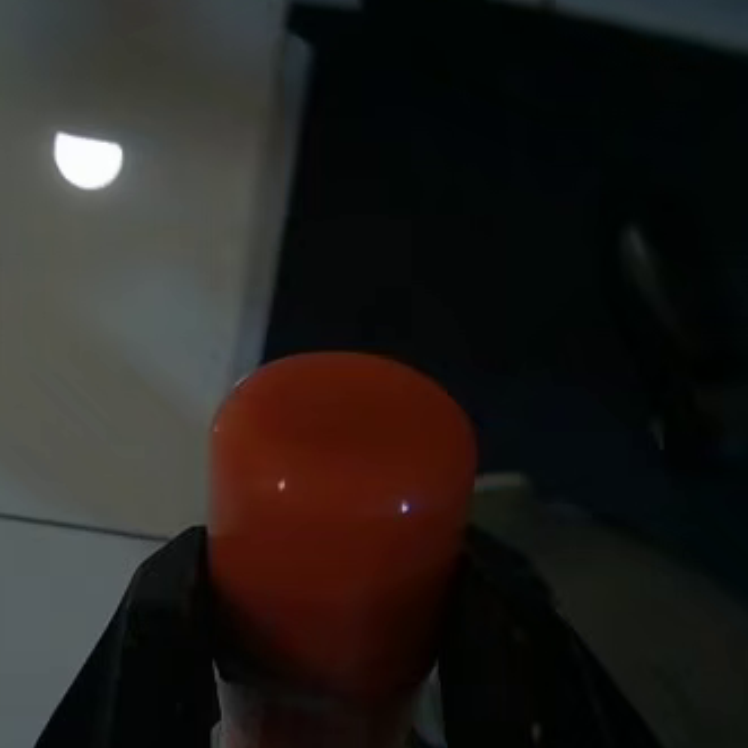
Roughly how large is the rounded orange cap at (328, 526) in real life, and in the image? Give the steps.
Real size ~ 3.3 cm
Edges: (298, 682), (363, 354)
Size in pixels = sqrt((363 - 298)**2 + (682 - 354)**2) = 334 px
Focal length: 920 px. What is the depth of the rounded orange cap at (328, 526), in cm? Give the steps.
Distance from the camera = focal length * real size / size in pixels = 920 * 3.3 / 334 = 9.1 cm
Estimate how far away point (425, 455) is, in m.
0.084
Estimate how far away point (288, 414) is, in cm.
8.7
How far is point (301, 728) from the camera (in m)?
0.096
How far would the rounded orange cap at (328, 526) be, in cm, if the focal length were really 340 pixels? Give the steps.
Distance from the camera = focal length * real size / size in pixels = 340 * 3.3 / 334 = 3.4 cm
